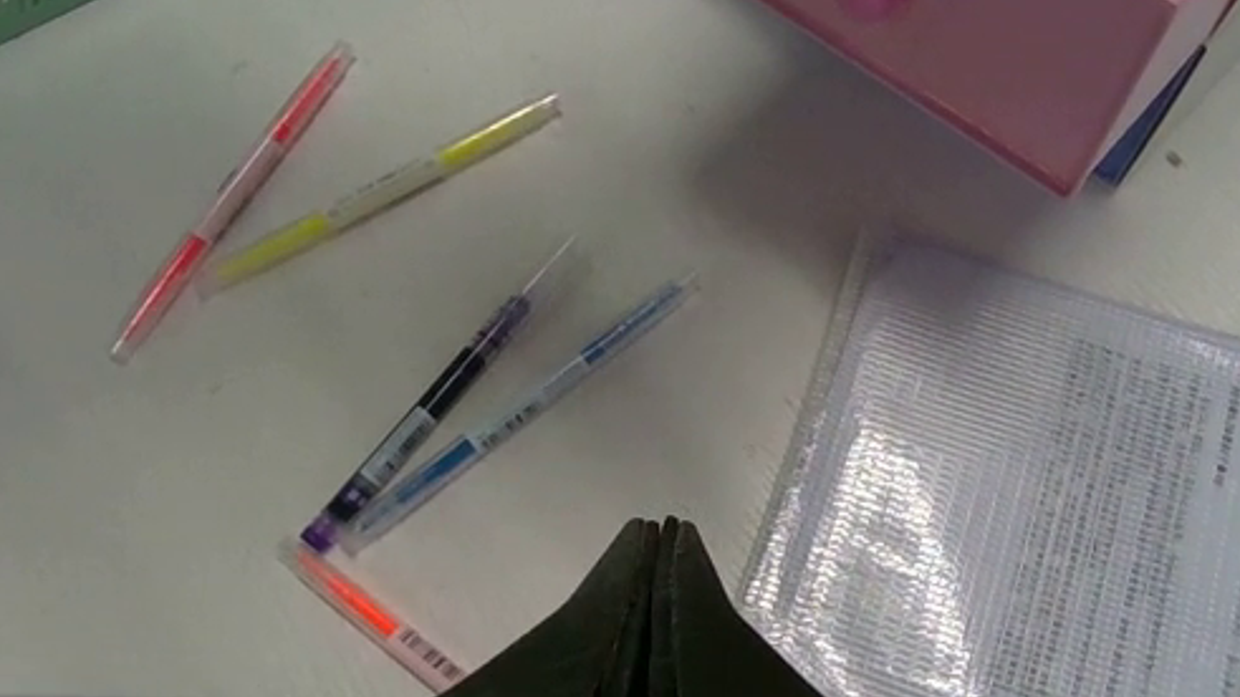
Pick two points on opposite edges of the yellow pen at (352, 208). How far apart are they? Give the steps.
Physical size ≈ 15.1 cm
Edges: (206, 284), (558, 103)
Apparent size = √((558 - 206)² + (284 - 103)²) = 396 px
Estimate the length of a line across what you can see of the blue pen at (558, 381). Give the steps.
Physical size ≈ 15.4 cm
Edges: (342, 544), (696, 279)
Apparent size = √((696 - 342)² + (544 - 279)²) = 442 px
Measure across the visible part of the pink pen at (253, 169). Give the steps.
Physical size ≈ 15.4 cm
Edges: (111, 357), (348, 46)
Apparent size = √((348 - 111)² + (357 - 46)²) = 391 px
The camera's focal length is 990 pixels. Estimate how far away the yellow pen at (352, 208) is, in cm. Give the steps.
Distance from the camera = focal length × physical size / apparent size = 990 × 15.1 / 396 = 37.8 cm
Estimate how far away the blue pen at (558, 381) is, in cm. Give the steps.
Distance from the camera = focal length × physical size / apparent size = 990 × 15.4 / 442 = 34.5 cm
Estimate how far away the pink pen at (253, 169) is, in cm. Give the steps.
Distance from the camera = focal length × physical size / apparent size = 990 × 15.4 / 391 = 39.0 cm
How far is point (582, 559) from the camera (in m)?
0.327
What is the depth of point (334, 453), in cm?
34.2
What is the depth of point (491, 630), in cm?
31.9
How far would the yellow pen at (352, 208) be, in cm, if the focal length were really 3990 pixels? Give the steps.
Distance from the camera = focal length × physical size / apparent size = 3990 × 15.1 / 396 = 152.1 cm
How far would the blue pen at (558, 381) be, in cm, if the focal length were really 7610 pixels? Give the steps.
Distance from the camera = focal length × physical size / apparent size = 7610 × 15.4 / 442 = 265.1 cm
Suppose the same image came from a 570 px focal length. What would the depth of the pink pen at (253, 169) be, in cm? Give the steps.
Distance from the camera = focal length × physical size / apparent size = 570 × 15.4 / 391 = 22.5 cm
